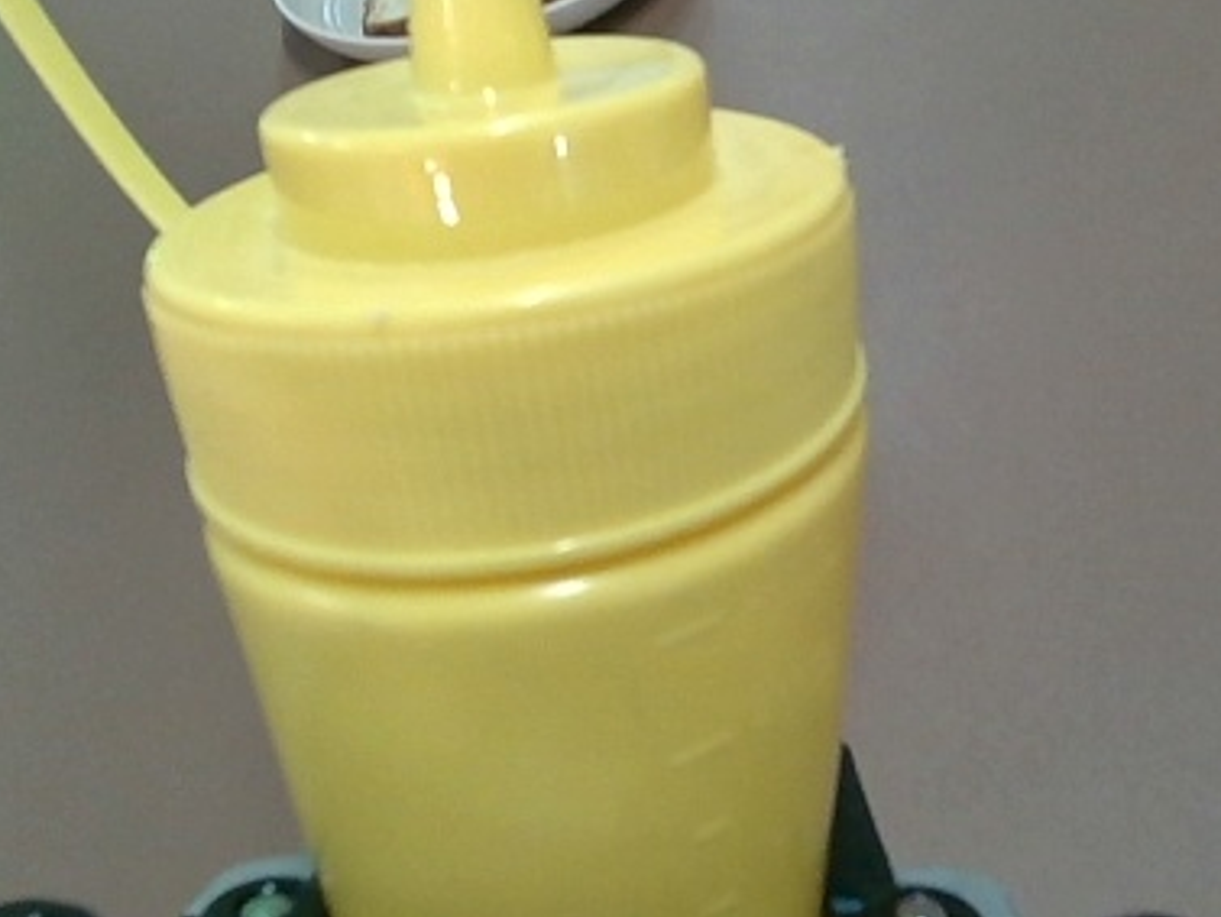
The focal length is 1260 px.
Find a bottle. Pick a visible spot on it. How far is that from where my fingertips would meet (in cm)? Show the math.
Where the fingertips would meet: at (638, 812), depth ~ 16.4 cm
Bottle: at (513, 358), depth ~ 8.0 cm
Ahead = object depth - fingertip depth = 8.0 - 16.4 = -8.4 cm
Right of the fingertips ~ -0.2 cm
Down from the fingertips ~ -6.0 cm
Straight-line distance = sqrt(ahead**2 + right**2 + down**2) = sqrt((-8.4)**2 + (-0.2)**2 + (-6.0)**2) = 10.3 cm
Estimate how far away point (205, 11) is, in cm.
61.9
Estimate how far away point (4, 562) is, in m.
0.387
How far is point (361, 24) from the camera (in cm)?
55.6
